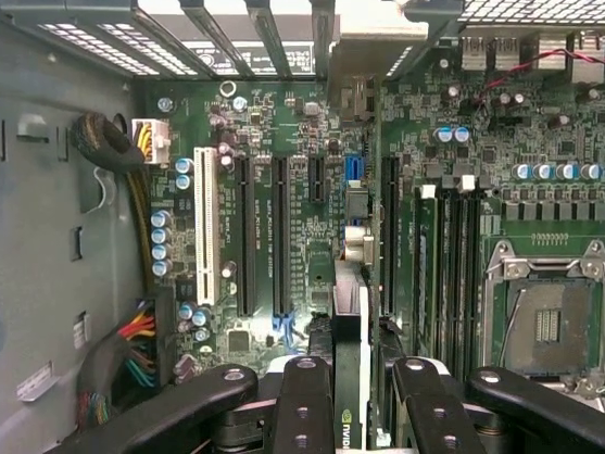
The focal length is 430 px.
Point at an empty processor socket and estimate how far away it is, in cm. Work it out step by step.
Pixel: (551, 314)
Edge pixels: (546, 255), (546, 376)
Apparent size = 376 − 255 = 121 px
Real size ≈ 7.3 cm
Depth = focal length × real size / apparent size = 430 × 7.3 / 121 = 25.9 cm
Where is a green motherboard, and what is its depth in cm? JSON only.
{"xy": [301, 127], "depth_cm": 24.2}
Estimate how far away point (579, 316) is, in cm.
25.2
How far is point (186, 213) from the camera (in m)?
0.241
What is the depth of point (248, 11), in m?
0.135
